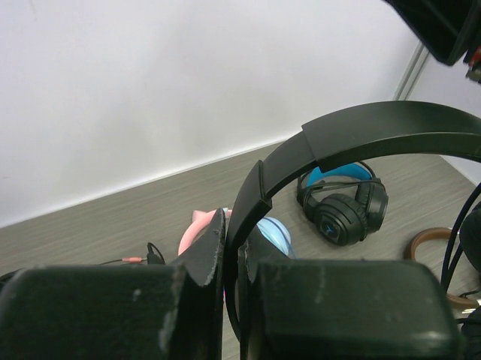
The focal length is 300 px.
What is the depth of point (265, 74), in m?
0.62
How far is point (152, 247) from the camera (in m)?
0.56
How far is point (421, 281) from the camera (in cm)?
3.4
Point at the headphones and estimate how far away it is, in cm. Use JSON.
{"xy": [344, 219], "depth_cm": 51.8}
